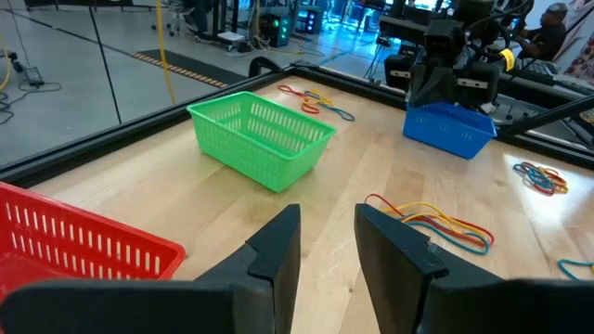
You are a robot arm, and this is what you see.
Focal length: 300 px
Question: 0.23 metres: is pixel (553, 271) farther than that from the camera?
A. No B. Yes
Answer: B. Yes

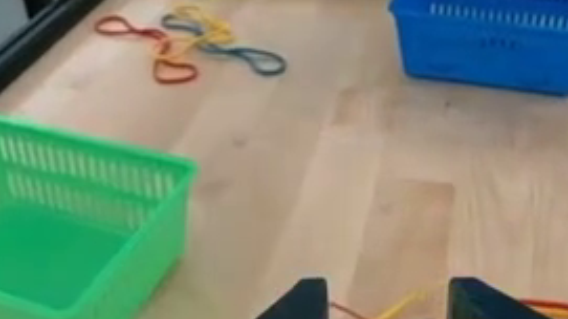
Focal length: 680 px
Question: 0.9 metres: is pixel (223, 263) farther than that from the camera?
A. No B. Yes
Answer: A. No

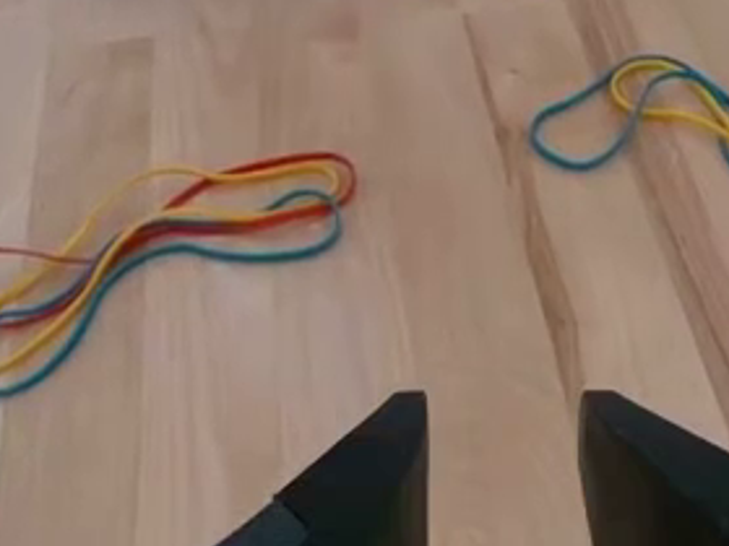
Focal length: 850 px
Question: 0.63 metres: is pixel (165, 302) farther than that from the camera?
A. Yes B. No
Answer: B. No

